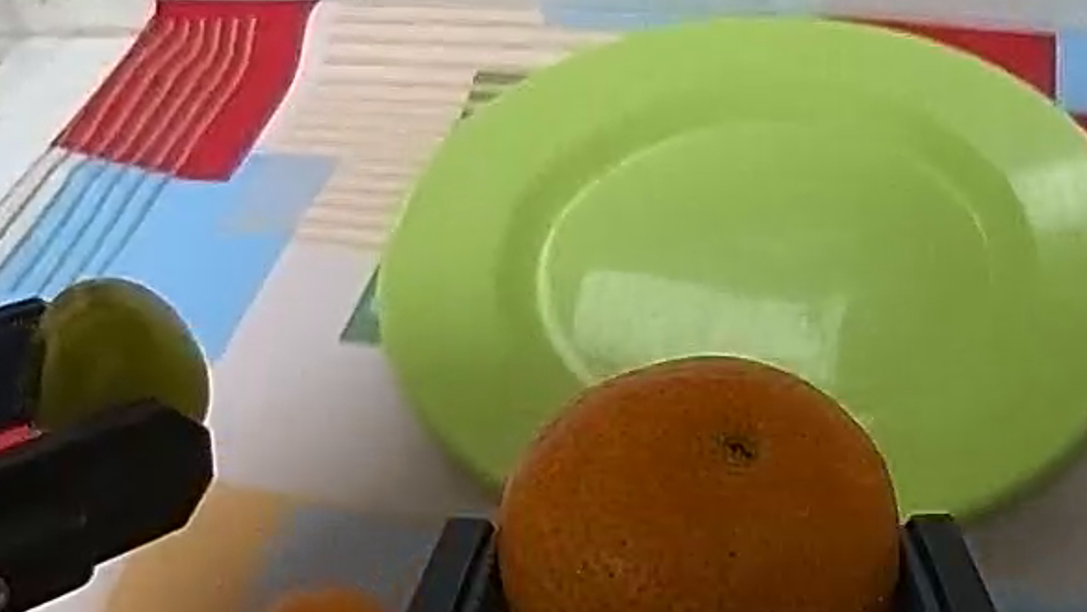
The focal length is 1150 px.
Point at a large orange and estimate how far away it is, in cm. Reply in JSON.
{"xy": [696, 533], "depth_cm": 10.1}
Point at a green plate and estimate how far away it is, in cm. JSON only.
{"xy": [850, 206], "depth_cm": 34.6}
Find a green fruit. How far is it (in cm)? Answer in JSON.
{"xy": [108, 340], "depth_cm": 13.6}
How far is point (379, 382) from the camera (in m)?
0.31
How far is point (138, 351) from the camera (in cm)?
13.6
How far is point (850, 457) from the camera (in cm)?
10.8
